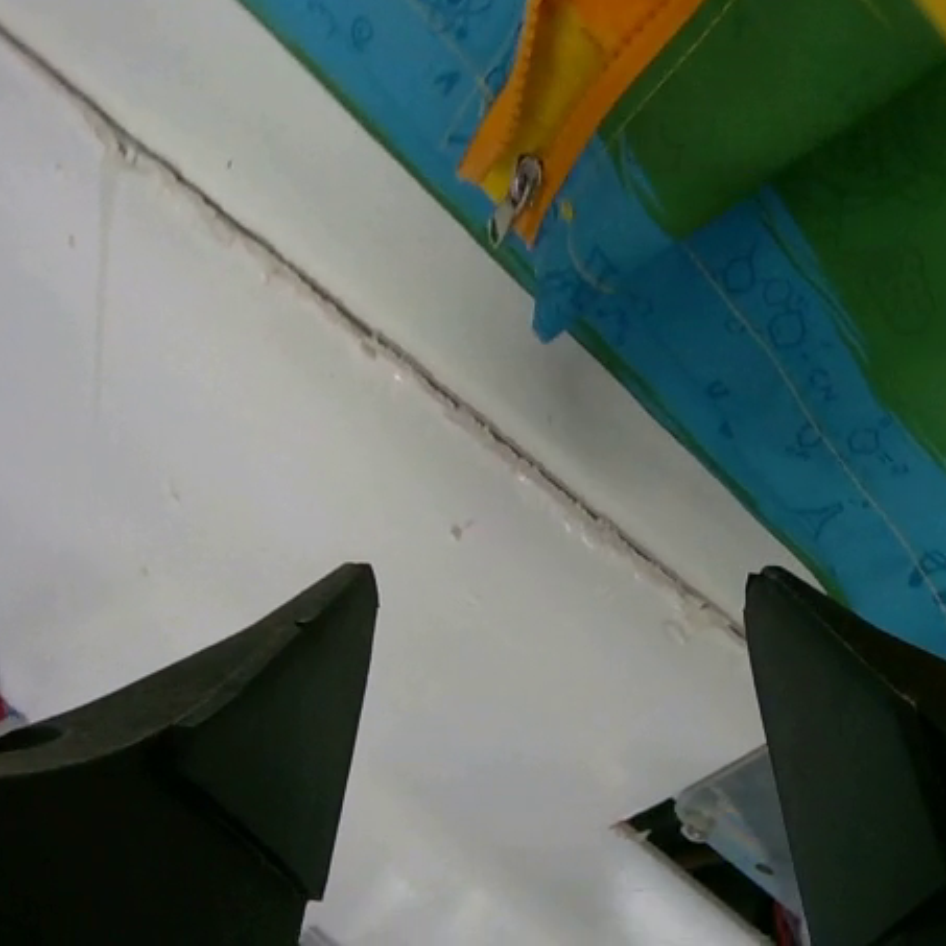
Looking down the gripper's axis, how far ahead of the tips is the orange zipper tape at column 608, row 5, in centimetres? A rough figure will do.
about 10 cm

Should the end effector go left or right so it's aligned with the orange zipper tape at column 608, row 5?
right

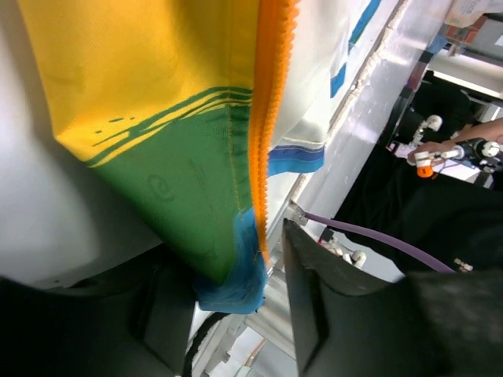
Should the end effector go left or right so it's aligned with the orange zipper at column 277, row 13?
right

